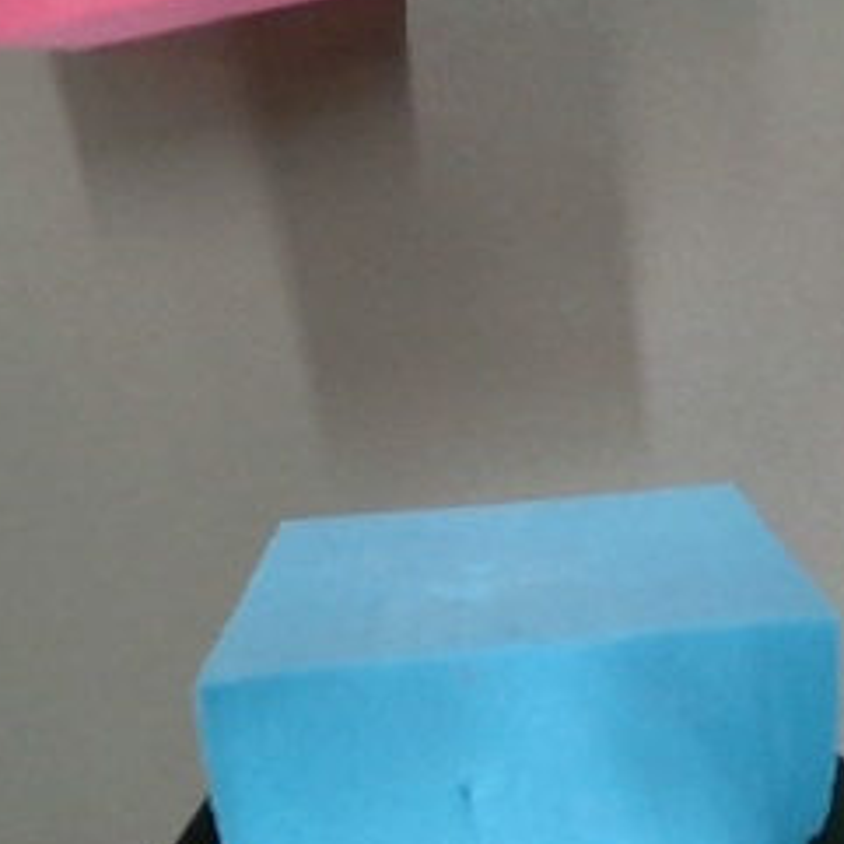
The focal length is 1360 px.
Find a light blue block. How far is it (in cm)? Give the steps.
Pixel: (520, 740)
Edges: (222, 831), (814, 831)
Size in the image = 814 - 222 = 592 px
Actual size ≈ 5.7 cm
Depth = focal length × actual size / size in the image = 1360 × 5.7 / 592 = 13.1 cm
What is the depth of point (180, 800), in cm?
28.3
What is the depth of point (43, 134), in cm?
25.4
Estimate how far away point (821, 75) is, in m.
0.261
